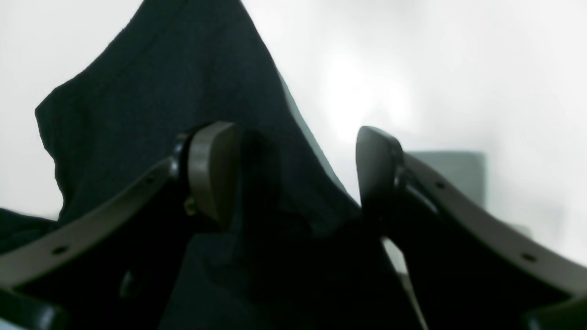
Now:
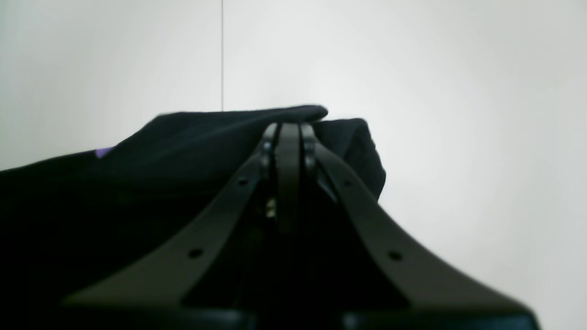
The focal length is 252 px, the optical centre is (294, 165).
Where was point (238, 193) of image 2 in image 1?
on the gripper
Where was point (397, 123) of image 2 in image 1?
out of view
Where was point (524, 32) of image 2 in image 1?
out of view
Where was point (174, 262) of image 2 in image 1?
on the gripper
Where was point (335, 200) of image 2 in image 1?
on the gripper
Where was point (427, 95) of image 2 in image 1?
out of view
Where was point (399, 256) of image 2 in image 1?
on the gripper
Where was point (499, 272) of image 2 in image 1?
out of view
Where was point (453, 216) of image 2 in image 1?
out of view
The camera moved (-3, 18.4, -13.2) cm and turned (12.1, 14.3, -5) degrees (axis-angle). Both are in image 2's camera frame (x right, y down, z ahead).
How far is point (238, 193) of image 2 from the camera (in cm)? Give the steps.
Match in image 1: it moves with the camera, so can't triangulate
Estimated depth ≈ 8.1 cm
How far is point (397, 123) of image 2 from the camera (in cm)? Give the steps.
Match in image 1: out of view, so can't triangulate
Estimated depth ≈ 25.0 cm
